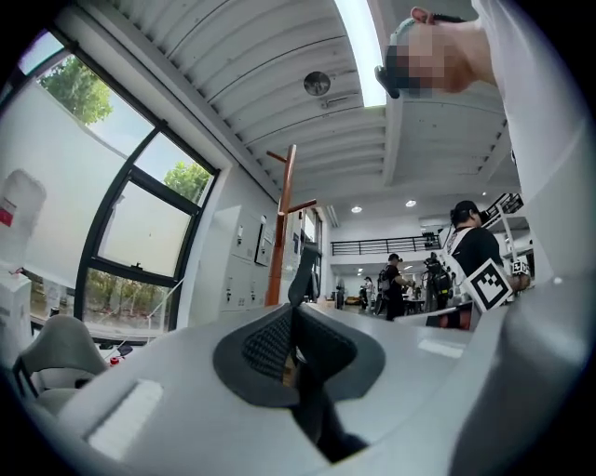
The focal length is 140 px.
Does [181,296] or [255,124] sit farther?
[255,124]

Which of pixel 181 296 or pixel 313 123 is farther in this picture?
pixel 313 123

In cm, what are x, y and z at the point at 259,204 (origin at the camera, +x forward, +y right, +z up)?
(215.9, -56.8, 49.2)

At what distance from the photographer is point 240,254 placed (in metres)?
1.144

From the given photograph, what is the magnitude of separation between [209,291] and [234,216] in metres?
0.663

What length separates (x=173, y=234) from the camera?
119.5 centimetres

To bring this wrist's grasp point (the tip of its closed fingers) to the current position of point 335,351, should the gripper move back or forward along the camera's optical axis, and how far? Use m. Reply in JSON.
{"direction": "back", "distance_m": 0.044}

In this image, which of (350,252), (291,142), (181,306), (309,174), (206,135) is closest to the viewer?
(181,306)

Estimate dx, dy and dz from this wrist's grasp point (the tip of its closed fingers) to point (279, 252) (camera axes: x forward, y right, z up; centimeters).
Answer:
(23.5, -4.6, 1.2)

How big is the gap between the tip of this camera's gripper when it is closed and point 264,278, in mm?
1412

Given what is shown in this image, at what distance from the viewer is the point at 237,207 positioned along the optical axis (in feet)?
3.942

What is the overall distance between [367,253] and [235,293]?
627.2 cm

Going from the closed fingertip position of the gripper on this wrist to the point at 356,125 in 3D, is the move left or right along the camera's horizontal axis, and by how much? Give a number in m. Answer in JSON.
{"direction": "right", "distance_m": 0.691}

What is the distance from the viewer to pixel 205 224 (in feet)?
4.415

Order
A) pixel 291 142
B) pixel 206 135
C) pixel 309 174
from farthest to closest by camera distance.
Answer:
pixel 309 174, pixel 291 142, pixel 206 135

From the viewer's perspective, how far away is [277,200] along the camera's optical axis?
2592 millimetres

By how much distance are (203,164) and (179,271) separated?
133.2cm

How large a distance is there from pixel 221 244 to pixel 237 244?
143 mm

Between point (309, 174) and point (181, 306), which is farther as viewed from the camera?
point (309, 174)

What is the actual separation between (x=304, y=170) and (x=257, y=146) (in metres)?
0.792

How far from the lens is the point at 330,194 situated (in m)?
2.296

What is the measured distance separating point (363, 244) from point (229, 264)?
20.966 ft

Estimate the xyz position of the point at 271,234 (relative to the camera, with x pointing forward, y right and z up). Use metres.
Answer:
(1.582, -0.271, 0.014)

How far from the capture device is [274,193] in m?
2.441

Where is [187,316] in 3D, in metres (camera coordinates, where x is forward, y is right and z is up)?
(0.992, -0.981, -0.740)

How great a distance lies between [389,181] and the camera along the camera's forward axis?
182.3 cm

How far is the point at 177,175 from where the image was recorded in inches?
48.51
